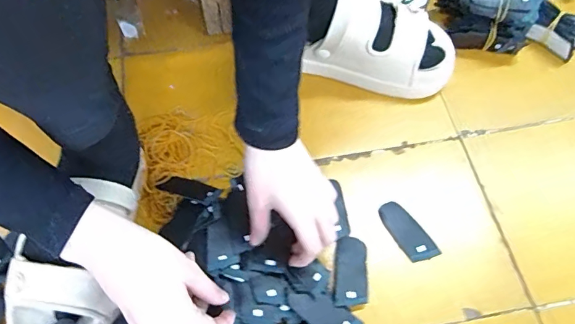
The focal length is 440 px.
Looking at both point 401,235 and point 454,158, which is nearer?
point 401,235

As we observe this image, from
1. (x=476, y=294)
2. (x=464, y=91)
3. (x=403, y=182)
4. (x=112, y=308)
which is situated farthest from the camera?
(x=464, y=91)

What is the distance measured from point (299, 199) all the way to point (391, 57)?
220mm

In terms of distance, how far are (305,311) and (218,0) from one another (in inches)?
15.04

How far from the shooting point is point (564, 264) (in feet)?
1.53

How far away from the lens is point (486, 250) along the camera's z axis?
0.47 meters

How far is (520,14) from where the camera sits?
551 mm

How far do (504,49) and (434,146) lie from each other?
0.17 meters

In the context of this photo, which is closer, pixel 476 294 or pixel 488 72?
pixel 476 294

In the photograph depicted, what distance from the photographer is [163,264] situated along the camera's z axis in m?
0.34

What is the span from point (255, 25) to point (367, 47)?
0.20m

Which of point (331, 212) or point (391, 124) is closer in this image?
point (331, 212)

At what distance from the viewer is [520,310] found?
44.5 cm

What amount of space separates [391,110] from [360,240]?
172mm

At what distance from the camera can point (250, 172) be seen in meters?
0.41

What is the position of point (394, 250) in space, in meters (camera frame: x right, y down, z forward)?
(0.114, 0.094, 0.473)

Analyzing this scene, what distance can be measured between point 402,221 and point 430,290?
76mm

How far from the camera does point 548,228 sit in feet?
1.60

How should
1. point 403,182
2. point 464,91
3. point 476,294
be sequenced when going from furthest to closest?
point 464,91 → point 403,182 → point 476,294

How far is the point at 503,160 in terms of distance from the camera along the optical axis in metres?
0.53

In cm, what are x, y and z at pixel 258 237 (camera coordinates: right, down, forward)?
(-3.0, 7.7, 43.8)

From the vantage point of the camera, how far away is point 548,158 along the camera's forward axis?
1.744 feet

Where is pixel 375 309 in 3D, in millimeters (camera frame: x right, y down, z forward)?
(87, 147, 438)
